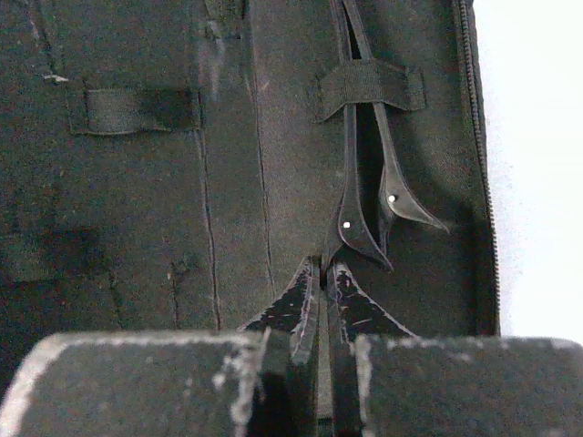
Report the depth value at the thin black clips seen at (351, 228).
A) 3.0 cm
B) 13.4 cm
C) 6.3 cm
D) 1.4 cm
B)

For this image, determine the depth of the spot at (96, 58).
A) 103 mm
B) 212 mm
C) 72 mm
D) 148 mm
D)

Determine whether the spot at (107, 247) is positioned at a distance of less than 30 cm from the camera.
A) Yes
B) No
A)

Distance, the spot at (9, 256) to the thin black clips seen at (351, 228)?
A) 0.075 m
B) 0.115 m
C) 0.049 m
B)

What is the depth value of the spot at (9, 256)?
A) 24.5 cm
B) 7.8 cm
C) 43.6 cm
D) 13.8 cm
D)

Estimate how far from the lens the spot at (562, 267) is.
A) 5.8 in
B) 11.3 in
A)

